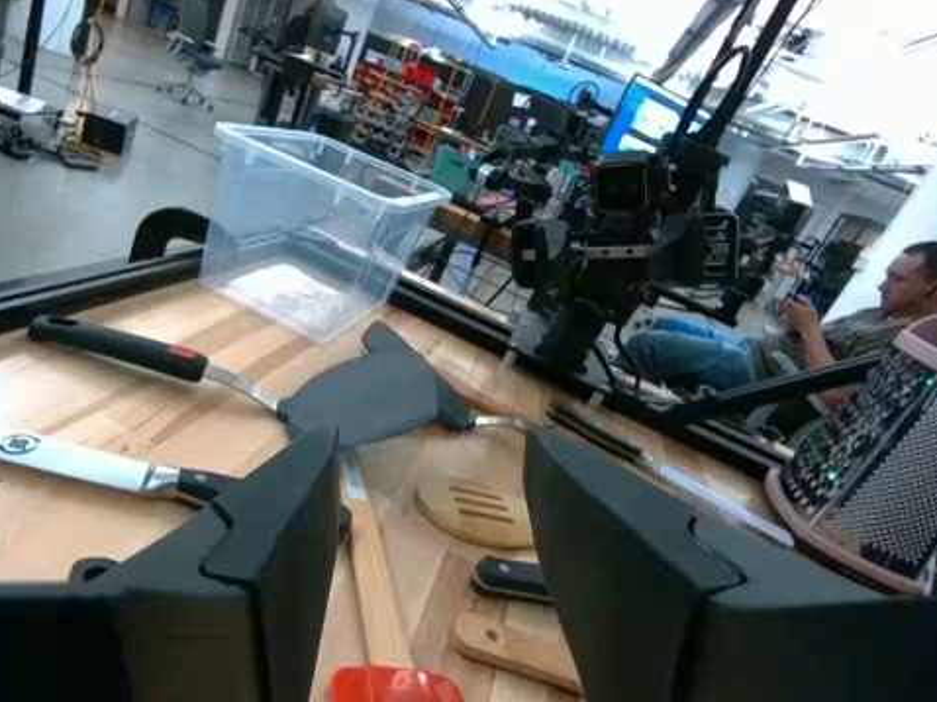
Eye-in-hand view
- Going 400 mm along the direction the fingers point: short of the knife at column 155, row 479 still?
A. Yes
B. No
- B
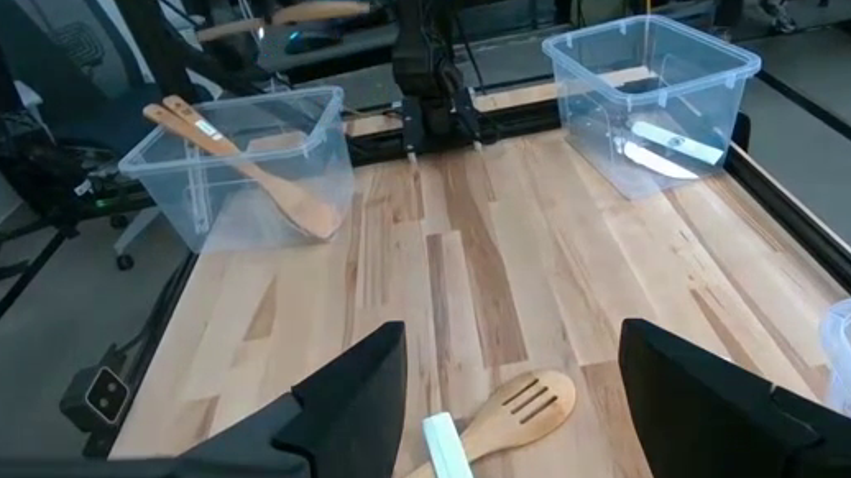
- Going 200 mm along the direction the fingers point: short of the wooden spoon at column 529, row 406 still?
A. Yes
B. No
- A
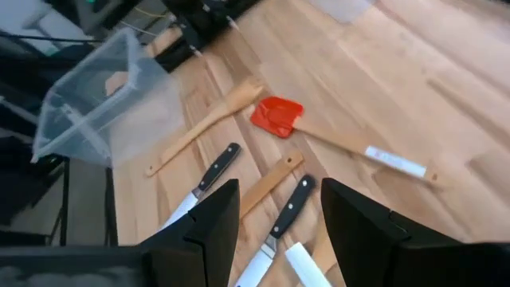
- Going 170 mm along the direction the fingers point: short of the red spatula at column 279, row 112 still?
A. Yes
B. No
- A
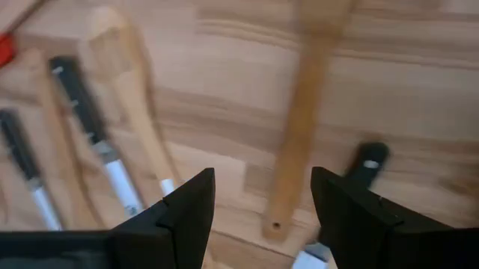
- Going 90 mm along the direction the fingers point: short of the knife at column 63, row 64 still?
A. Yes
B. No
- A
